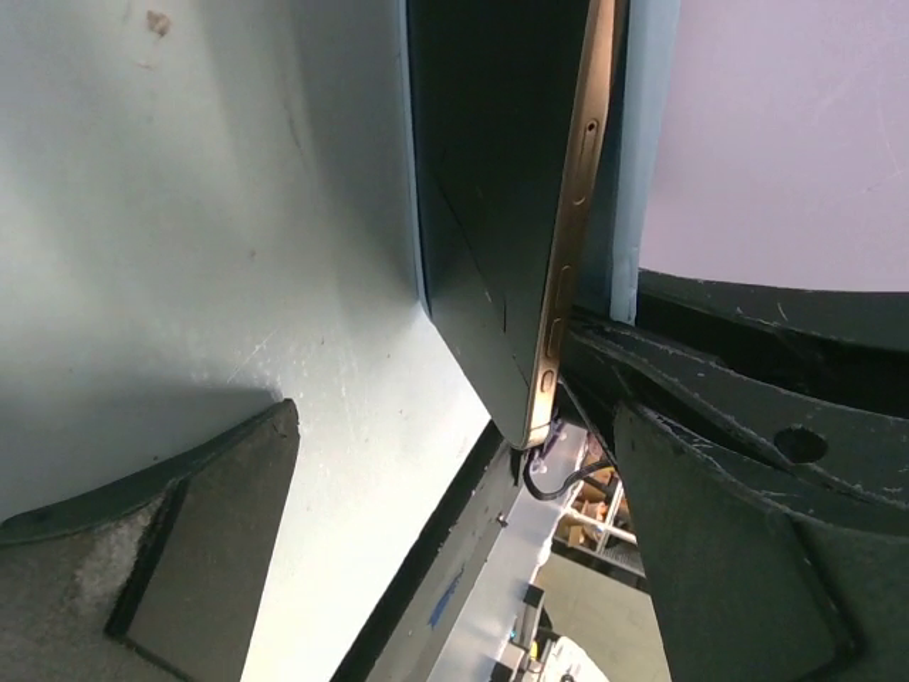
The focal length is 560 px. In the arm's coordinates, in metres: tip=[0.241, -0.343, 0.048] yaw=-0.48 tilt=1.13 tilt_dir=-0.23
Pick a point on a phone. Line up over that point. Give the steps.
Phone: pixel (497, 171)
Going straight down, the gripper lands at: (325, 368)
Offset right in the image: about 0.014 m
Offset up in the image: about 0.062 m
Image right, in the arm's axes = (cos(yaw), sin(yaw)) = (cos(-0.48), sin(-0.48)) = (0.887, -0.462)
Image up, in the arm's axes = (-sin(yaw), cos(yaw)) = (0.462, 0.887)
Move = offset right * image right + offset up * image up = 0.014 * (0.887, -0.462) + 0.062 * (0.462, 0.887) = (0.041, 0.049) m
Goal = tip + move = (0.241, -0.343) + (0.041, 0.049) = (0.282, -0.294) m
Length of the move = sqrt(0.041^2 + 0.049^2) = 0.064 m
Lined up to begin with (within 0.02 m)? 0.064 >= 0.02, so no
